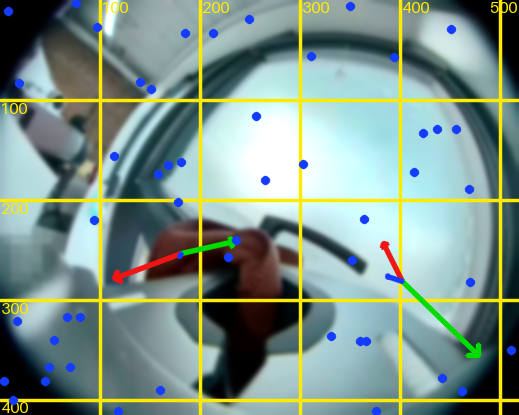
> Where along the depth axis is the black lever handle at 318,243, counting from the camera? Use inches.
4.5 inches.
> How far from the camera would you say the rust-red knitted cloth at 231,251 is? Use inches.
3.2 inches.
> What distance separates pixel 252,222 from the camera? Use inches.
7.5 inches.
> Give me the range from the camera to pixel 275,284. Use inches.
2.7 inches.
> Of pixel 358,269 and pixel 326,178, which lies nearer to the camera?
Pixel 358,269.
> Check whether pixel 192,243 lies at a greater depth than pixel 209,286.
Yes.
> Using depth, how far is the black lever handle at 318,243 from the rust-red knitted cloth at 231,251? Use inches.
3.4 inches.
